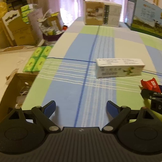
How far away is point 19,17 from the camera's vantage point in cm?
69.4

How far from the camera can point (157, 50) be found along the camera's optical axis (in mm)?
297

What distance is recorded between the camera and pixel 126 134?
0.050 metres

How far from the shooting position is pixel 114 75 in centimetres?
21.0

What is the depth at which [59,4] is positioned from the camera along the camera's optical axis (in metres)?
1.032

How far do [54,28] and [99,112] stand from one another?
0.940m

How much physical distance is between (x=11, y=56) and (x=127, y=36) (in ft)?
3.492

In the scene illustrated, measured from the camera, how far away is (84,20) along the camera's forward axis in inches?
16.65

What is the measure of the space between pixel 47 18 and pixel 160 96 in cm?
104.1

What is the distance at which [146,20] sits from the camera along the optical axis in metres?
0.330

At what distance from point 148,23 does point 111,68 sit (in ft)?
1.493

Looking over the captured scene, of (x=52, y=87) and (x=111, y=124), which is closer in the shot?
(x=111, y=124)

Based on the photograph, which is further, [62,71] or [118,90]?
[62,71]

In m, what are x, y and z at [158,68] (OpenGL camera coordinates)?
(0.264, 0.040, -0.231)

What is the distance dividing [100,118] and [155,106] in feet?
0.335

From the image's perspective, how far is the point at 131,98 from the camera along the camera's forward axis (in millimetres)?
178

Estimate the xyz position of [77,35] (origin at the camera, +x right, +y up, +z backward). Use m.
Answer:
(-0.014, 0.184, -0.344)

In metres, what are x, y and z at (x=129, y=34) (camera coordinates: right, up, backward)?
(0.240, 0.230, -0.371)

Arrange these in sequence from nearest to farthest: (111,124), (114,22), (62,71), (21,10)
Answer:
(111,124) < (62,71) < (114,22) < (21,10)

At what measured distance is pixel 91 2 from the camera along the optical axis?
315mm

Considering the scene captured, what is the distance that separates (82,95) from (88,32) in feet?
0.955

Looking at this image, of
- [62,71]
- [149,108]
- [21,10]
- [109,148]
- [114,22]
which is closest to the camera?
[109,148]

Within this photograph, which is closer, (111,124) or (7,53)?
(111,124)
